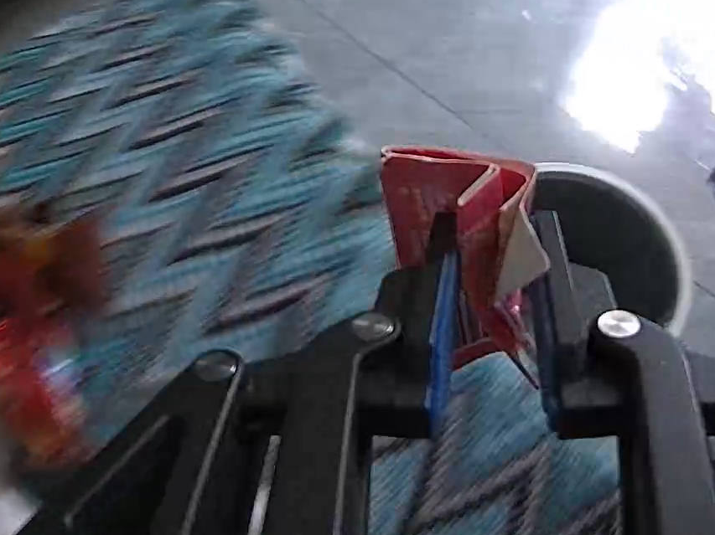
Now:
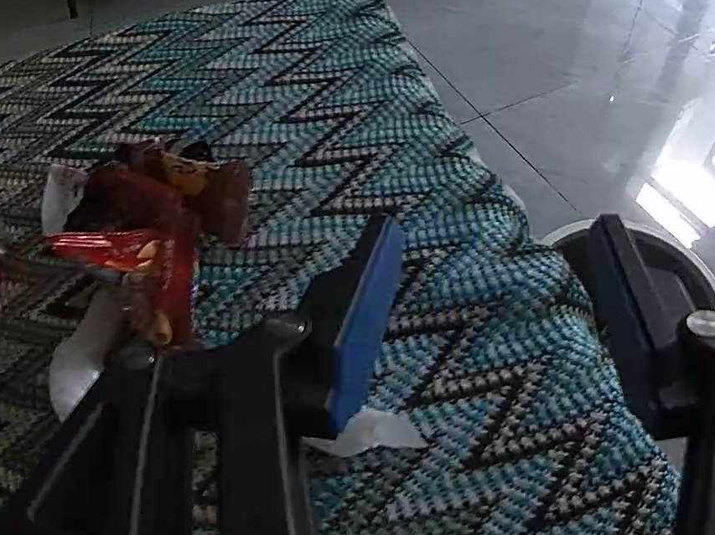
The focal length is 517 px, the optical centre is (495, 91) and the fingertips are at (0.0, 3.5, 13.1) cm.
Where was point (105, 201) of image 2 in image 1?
out of view
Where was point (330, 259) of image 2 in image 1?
[199, 313]
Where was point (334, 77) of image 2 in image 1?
[181, 80]
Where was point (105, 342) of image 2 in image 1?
[7, 453]
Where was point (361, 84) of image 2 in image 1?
[209, 82]
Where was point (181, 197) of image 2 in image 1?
[33, 275]
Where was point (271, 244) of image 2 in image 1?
[137, 304]
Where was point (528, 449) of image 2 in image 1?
[465, 506]
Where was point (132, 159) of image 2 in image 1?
out of view
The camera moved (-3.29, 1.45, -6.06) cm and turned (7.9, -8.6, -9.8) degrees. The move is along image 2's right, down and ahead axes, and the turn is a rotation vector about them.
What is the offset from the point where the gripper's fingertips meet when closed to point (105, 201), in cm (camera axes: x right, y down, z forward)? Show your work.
Same point in image 1: out of view, so can't triangulate
Depth ~ 22.3 cm
Right of the camera ~ -21.8 cm
Down from the camera ~ 6.1 cm
From the fingertips = (right, down, depth) - fingertips = (-21.8, 6.1, 22.3) - (0.0, 3.5, 13.1) = (-21.8, 2.6, 9.2) cm
Is that point where the fingertips would close? no
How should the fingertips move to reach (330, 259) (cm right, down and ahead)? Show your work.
Same point in image 1: (199, 313)
Lens distortion: too large to triangulate
Depth ~ 25.3 cm
Right of the camera ~ -8.7 cm
Down from the camera ~ 8.9 cm
From the fingertips = (right, down, depth) - fingertips = (-8.7, 8.9, 25.3) - (0.0, 3.5, 13.1) = (-8.7, 5.4, 12.2) cm
Is that point where the fingertips would close? no
